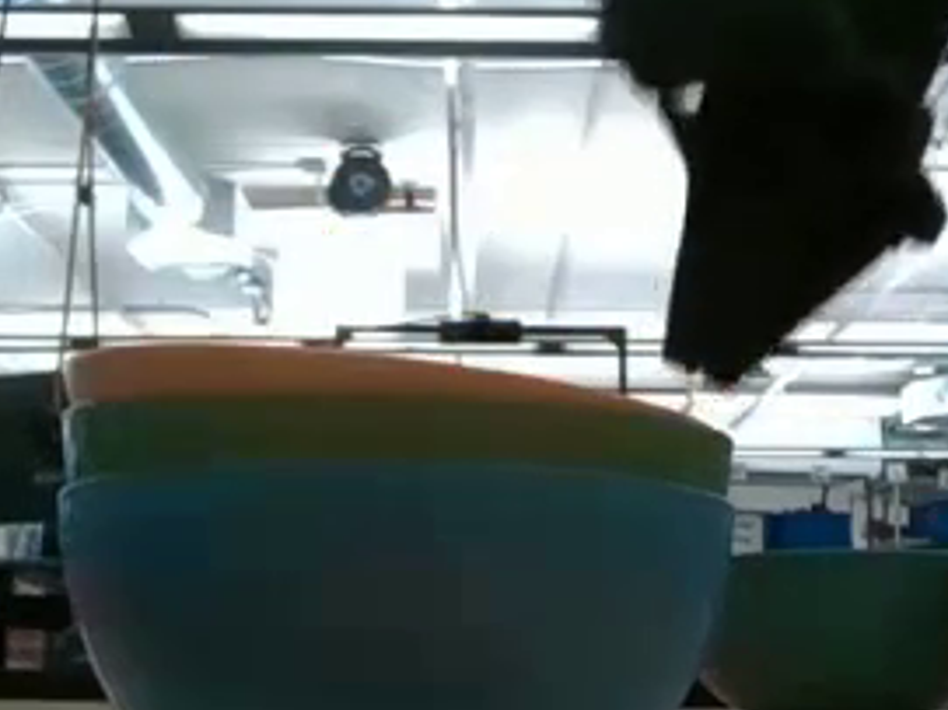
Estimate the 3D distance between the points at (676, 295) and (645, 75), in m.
0.103
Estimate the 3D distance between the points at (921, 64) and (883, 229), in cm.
5.3
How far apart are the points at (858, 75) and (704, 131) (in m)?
0.052
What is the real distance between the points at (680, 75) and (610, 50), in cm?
3.1
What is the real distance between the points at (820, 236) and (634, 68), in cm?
9.1
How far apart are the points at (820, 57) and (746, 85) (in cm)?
4.7
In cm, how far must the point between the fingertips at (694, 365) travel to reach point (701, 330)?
2.5
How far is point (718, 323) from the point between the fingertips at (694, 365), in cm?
2.9
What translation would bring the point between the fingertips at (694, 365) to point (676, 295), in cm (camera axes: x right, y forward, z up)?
-0.9, -2.1, 1.9
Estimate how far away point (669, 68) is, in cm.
39.8
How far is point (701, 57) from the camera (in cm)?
38.6
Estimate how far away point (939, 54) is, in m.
0.341
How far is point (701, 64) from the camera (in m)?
0.392
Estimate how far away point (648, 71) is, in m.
0.403
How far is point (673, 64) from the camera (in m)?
0.395
